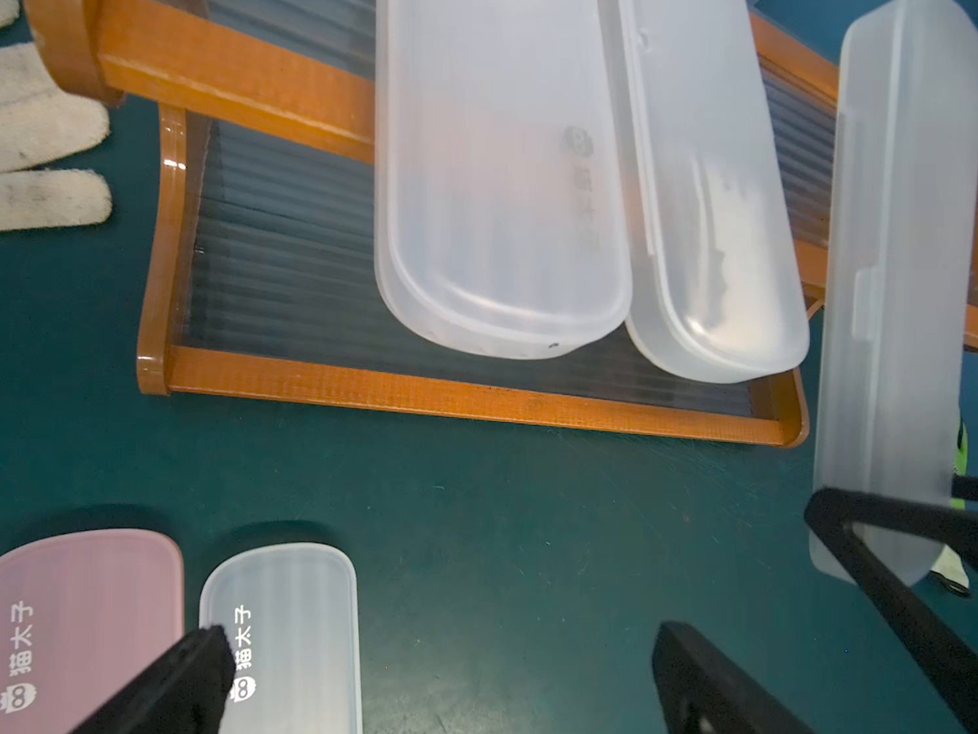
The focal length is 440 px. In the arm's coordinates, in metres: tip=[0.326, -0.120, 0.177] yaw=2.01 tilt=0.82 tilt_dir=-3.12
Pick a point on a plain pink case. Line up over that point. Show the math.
Plain pink case: pixel (93, 588)
Where the gripper would land: (328, 564)
Error right in the picture ≈ -0.099 m
Error up in the picture ≈ -0.006 m
Picture right, in the arm's axes = (cos(yaw), sin(yaw)) = (cos(2.01), sin(2.01)) = (-0.425, 0.905)
Picture up, in the arm's axes = (-sin(yaw), cos(yaw)) = (-0.905, -0.425)
Move = error right · picture right + error up · picture up = -0.099 · (-0.425, 0.905) + (-0.006) · (-0.905, -0.425) = (0.048, -0.087) m
Target = tip + move = (0.326, -0.120) + (0.048, -0.087) = (0.374, -0.207) m
Distance to move = √(0.048² + (-0.087)²) = 0.099 m
Lined up before moving (within 0.02 m)? 0.099 ≥ 0.02, so no
